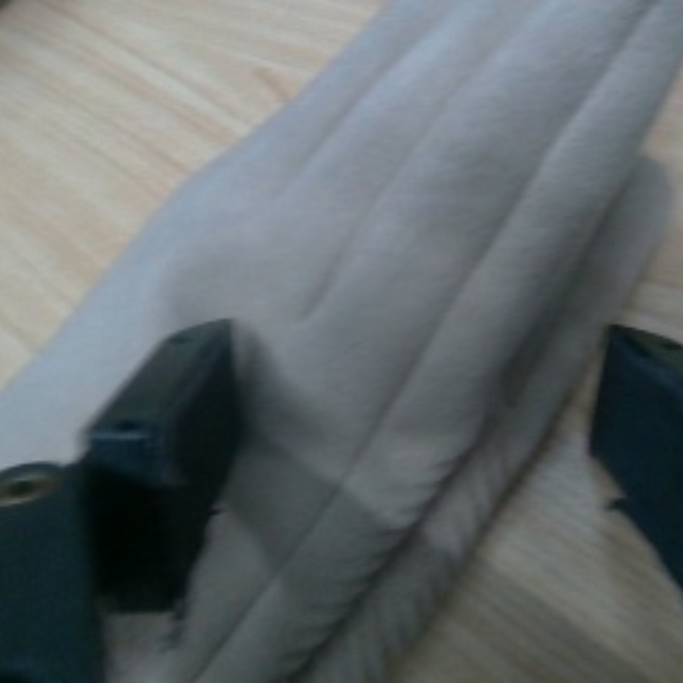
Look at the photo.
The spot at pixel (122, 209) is 0 mm above the work surface.
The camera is 109 mm above the work surface.
